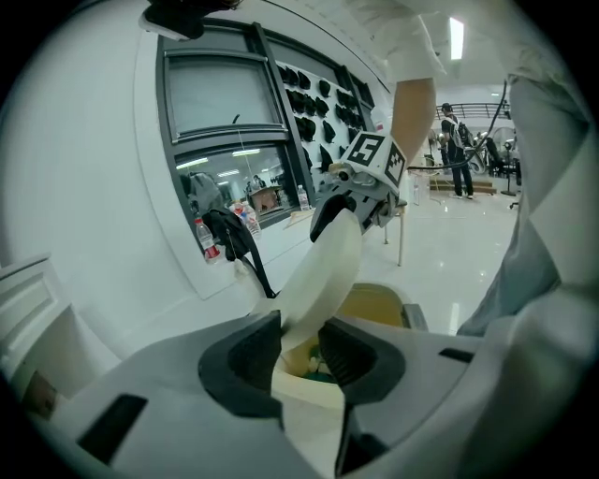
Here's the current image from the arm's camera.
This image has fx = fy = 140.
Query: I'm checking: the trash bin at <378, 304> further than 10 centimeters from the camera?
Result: Yes
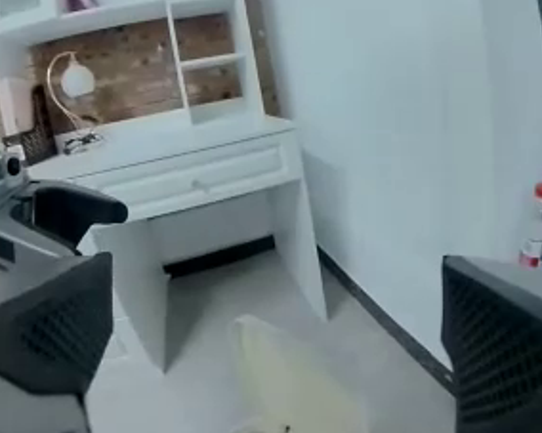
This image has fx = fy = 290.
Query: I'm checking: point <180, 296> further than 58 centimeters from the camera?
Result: Yes
